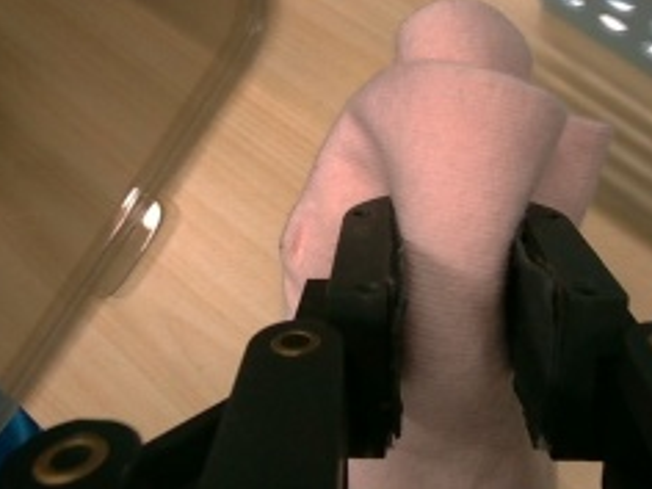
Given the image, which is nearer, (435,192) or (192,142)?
(435,192)

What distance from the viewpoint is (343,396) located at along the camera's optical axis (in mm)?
64

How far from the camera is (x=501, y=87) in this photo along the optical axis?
0.090 meters

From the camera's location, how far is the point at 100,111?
0.815 ft

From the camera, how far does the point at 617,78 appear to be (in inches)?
7.34

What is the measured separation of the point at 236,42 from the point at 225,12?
1.5 cm

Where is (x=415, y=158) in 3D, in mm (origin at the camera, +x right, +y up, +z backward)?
(15, 14, -95)

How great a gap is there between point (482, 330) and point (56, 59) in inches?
9.08

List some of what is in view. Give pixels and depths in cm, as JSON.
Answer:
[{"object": "sock", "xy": [465, 158], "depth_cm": 9.1}]

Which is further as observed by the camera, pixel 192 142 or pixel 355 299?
pixel 192 142

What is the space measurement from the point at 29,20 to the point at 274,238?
146 millimetres

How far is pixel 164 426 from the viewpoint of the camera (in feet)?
0.761

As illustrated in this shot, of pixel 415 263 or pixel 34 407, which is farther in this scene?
pixel 34 407

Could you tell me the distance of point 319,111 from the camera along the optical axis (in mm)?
219

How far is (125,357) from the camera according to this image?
239mm

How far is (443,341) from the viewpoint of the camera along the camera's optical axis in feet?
0.304

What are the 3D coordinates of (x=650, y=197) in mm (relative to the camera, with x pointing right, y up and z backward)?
(105, 15, -182)

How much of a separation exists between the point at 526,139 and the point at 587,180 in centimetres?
5.2
